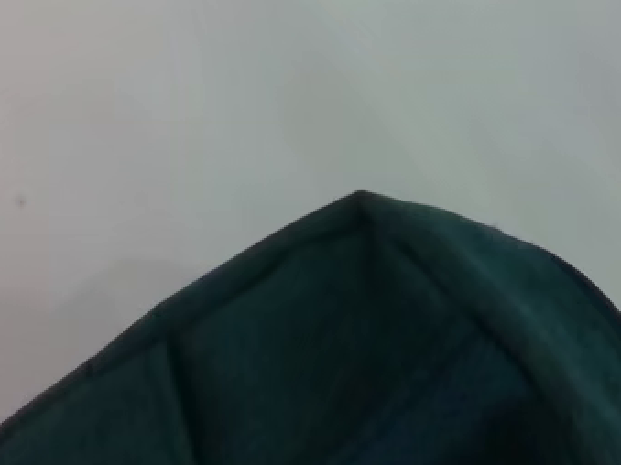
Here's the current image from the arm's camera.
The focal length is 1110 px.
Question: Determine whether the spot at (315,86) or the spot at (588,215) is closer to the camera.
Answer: Looking at the spot at (315,86) and the spot at (588,215), what sits nearer the lens is the spot at (315,86).

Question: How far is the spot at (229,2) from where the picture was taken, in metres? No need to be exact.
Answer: The z-distance from the camera to the spot at (229,2) is 0.51 m.

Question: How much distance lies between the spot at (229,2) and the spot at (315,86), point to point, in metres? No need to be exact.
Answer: distance from the spot at (229,2) to the spot at (315,86) is roughly 0.05 m

